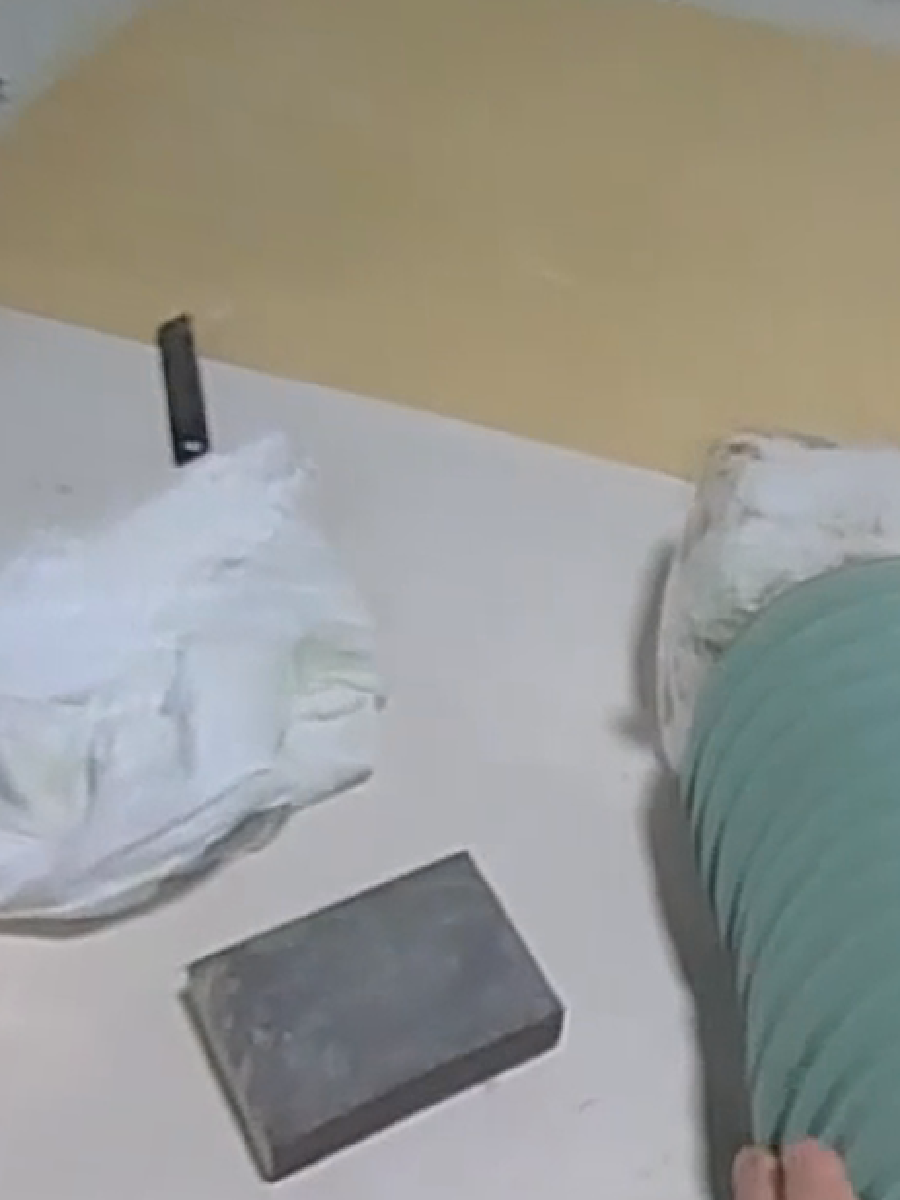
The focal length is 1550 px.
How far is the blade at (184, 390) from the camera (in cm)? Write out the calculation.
Opposite edges: (172, 317), (193, 460)
Physical size ≈ 6.6 cm
Size in pixels = sqrt((193 - 172)^2 + (460 - 317)^2) = 145 px
Depth = focal length * physical size / size in pixels = 1550 * 6.6 / 145 = 70.6 cm
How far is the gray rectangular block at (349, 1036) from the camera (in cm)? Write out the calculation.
Opposite edges: (217, 1081), (521, 936)
Physical size ≈ 10.9 cm
Size in pixels = sqrt((521 - 217)^2 + (1081 - 936)^2) = 337 px
Depth = focal length * physical size / size in pixels = 1550 * 10.9 / 337 = 50.1 cm
